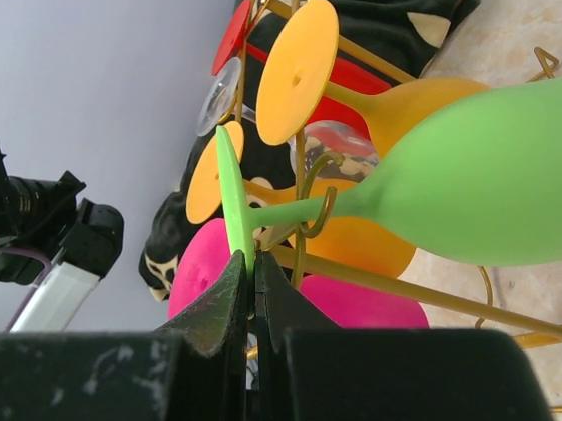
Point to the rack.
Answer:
(318, 222)

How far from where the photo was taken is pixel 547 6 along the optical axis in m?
0.474

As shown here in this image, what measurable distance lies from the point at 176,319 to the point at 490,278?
0.441m

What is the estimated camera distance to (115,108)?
2.358 feet

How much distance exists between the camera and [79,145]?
0.722m

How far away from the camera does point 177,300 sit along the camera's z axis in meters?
0.237

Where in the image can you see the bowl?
(488,191)

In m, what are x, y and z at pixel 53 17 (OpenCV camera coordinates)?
(-0.383, -0.326, 0.635)

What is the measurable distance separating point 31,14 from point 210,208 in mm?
620

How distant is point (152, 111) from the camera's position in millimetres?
742

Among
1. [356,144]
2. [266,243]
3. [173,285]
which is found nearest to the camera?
[266,243]

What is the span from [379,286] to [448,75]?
19.04 inches

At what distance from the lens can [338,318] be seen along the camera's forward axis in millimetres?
247

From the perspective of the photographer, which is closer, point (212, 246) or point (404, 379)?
point (404, 379)

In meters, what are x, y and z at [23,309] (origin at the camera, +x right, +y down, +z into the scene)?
(-0.326, 0.126, 0.483)

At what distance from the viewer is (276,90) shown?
0.217 meters

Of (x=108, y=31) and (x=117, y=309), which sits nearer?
(x=108, y=31)

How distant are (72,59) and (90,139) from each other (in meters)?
0.144

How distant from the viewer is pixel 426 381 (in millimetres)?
32
